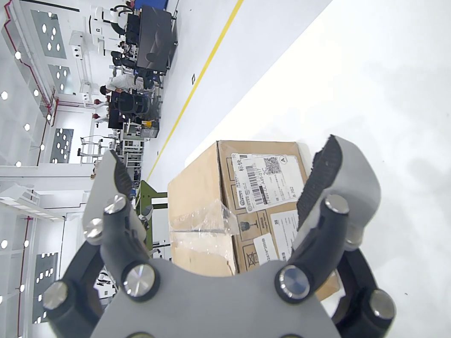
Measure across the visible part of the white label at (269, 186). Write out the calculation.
Actual size ~ 7.6 cm
Endpoints: (265, 154), (272, 206)
Apparent size = sqrt((272 - 265)**2 + (206 - 154)**2) = 52 px
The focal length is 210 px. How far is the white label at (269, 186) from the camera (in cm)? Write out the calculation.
Distance from the camera = focal length * actual size / apparent size = 210 * 7.6 / 52 = 30.7 cm
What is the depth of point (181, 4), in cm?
372.8
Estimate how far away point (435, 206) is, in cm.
19.4
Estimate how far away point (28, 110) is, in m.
5.958
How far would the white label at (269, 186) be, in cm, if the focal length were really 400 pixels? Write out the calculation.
Distance from the camera = focal length * actual size / apparent size = 400 * 7.6 / 52 = 58.5 cm
